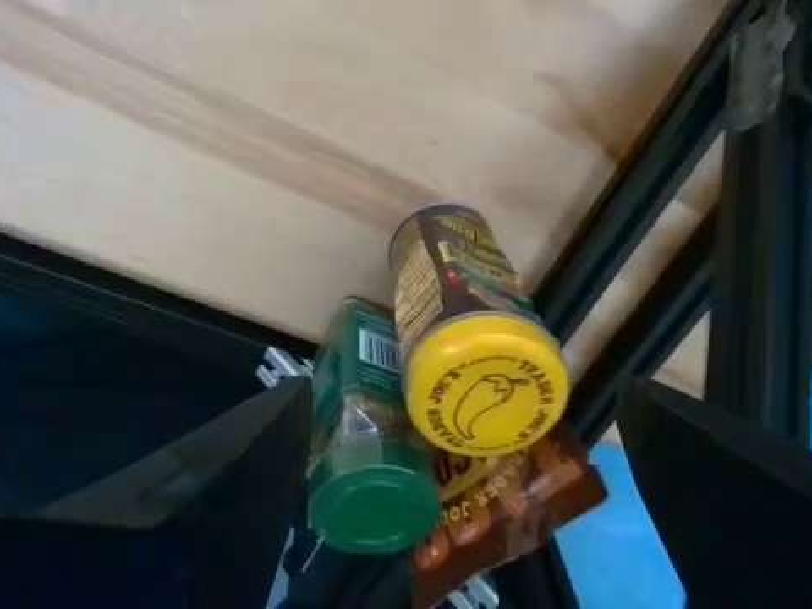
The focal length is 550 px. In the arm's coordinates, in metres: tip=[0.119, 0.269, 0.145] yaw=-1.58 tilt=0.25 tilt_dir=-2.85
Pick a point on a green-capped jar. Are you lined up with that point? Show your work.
Green-capped jar: at (364, 460)
Going straight down, the gripper lands at: (423, 147)
Gap right in the picture ~ -0.026 m
Gap up in the picture ~ -0.063 m
Picture right, in the arm's axes = (cos(yaw), sin(yaw)) = (cos(-1.58), sin(-1.58)) = (-0.009, -1.000)
Picture up, in the arm's axes = (-sin(yaw), cos(yaw)) = (1.000, -0.009)
Move = gap right * picture right + gap up * picture up = -0.026 * (-0.009, -1.000) + (-0.063) * (1.000, -0.009) = (-0.063, 0.027) m
Target = tip + move = (0.119, 0.269) + (-0.063, 0.027) = (0.056, 0.296) m
Length of the move = sqrt((-0.063)**2 + 0.027**2) = 0.069 m
Lined up (within 0.02 m)? 0.069 >= 0.02, so no
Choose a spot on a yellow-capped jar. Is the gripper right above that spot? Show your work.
Yellow-capped jar: at (477, 381)
Going straight down, the gripper lands at: (423, 147)
Gap right in the picture ~ 0.008 m
Gap up in the picture ~ -0.033 m
Picture right, in the arm's axes = (cos(yaw), sin(yaw)) = (cos(-1.58), sin(-1.58)) = (-0.009, -1.000)
Picture up, in the arm's axes = (-sin(yaw), cos(yaw)) = (1.000, -0.009)
Move = gap right * picture right + gap up * picture up = 0.008 * (-0.009, -1.000) + (-0.033) * (1.000, -0.009) = (-0.033, -0.008) m
Target = tip + move = (0.119, 0.269) + (-0.033, -0.008) = (0.086, 0.261) m
Length of the move = sqrt((-0.033)**2 + (-0.008)**2) = 0.034 m
Lined up (within 0.02 m)? 0.034 >= 0.02, so no
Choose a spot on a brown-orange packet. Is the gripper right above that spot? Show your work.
Brown-orange packet: at (513, 496)
Going straight down, the gripper lands at: (423, 147)
Gap right in the picture ~ 0.024 m
Gap up in the picture ~ -0.085 m
Picture right, in the arm's axes = (cos(yaw), sin(yaw)) = (cos(-1.58), sin(-1.58)) = (-0.009, -1.000)
Picture up, in the arm's axes = (-sin(yaw), cos(yaw)) = (1.000, -0.009)
Move = gap right * picture right + gap up * picture up = 0.024 * (-0.009, -1.000) + (-0.085) * (1.000, -0.009) = (-0.085, -0.023) m
Target = tip + move = (0.119, 0.269) + (-0.085, -0.023) = (0.034, 0.246) m
Length of the move = sqrt((-0.085)**2 + (-0.023)**2) = 0.088 m
Lined up (within 0.02 m)? 0.088 >= 0.02, so no
